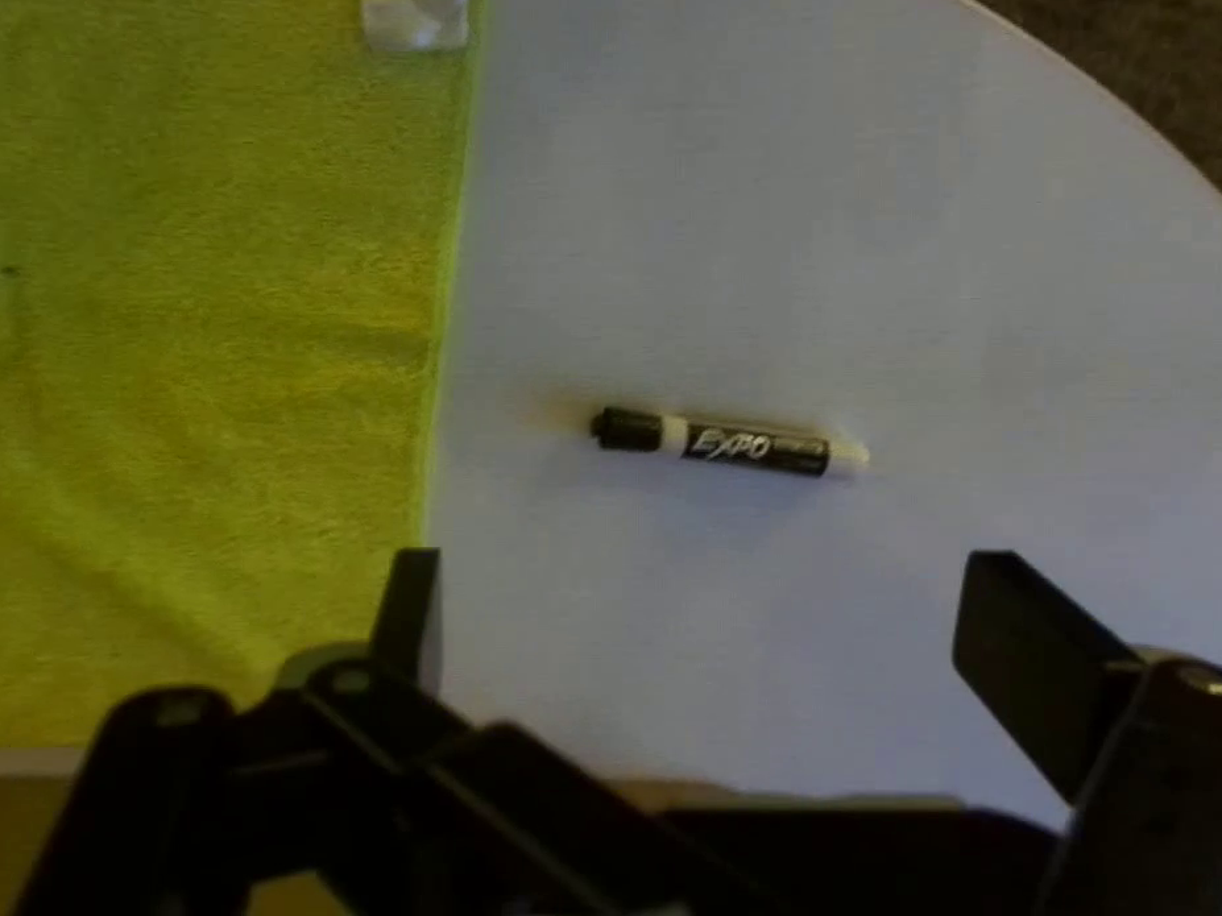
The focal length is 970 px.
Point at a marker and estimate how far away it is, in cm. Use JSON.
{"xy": [630, 430], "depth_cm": 40.9}
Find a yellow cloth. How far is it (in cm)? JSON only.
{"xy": [69, 186], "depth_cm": 35.1}
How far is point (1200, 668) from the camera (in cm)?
11.6
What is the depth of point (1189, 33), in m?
1.170
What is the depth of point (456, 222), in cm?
37.2
